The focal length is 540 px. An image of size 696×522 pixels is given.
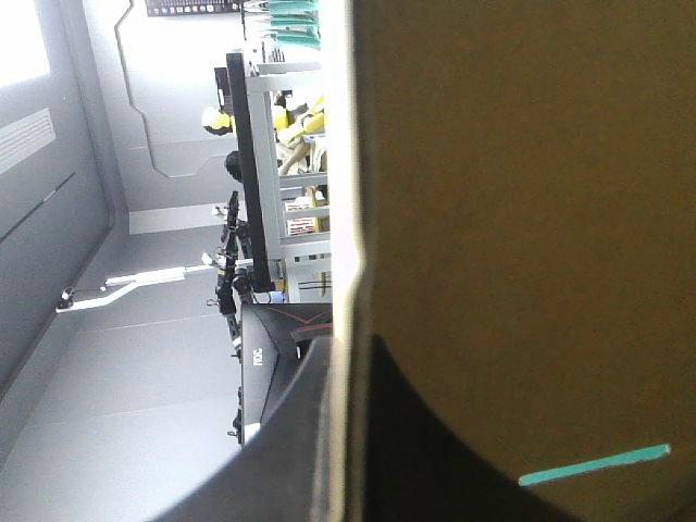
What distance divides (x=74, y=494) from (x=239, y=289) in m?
1.713

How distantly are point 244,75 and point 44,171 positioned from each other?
3236 millimetres

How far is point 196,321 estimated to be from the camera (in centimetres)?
392.8

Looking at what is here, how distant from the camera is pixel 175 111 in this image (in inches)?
189.38

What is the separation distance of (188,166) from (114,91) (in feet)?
2.873

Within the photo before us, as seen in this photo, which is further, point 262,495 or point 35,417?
point 35,417

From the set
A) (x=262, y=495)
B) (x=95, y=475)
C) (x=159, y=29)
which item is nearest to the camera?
(x=262, y=495)

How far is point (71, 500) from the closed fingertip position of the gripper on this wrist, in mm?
3338

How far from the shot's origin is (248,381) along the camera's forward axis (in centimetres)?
155.0

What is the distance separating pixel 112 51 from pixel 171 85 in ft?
1.762

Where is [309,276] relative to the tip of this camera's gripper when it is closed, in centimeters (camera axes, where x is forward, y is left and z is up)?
(198.0, 13.6, -13.5)

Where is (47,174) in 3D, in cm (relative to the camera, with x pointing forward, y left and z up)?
(423.1, 230.8, 46.6)

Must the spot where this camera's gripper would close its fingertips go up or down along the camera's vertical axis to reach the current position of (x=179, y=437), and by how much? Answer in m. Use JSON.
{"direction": "down", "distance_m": 1.125}

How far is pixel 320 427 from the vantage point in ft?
0.263

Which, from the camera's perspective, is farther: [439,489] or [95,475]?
[95,475]

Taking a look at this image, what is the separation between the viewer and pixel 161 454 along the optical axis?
2997 millimetres

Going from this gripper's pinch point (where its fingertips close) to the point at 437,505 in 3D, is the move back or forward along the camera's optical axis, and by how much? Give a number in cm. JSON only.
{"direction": "back", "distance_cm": 6.0}

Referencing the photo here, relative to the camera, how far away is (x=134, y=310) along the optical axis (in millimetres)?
4126

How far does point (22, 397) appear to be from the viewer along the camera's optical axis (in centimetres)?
342.1

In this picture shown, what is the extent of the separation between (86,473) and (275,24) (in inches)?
107.40

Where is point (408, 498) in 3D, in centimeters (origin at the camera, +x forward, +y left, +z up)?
(6.2, -0.7, -3.0)

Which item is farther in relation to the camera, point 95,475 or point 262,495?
point 95,475

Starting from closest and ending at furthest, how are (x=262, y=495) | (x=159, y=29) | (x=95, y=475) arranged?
(x=262, y=495) < (x=95, y=475) < (x=159, y=29)

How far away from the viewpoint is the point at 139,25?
14.965 feet

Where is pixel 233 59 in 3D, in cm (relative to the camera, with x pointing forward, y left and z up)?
(164.7, 33.6, 53.4)

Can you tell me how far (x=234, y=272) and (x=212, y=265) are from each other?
0.388 feet

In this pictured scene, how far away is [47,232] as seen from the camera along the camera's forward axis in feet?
13.724
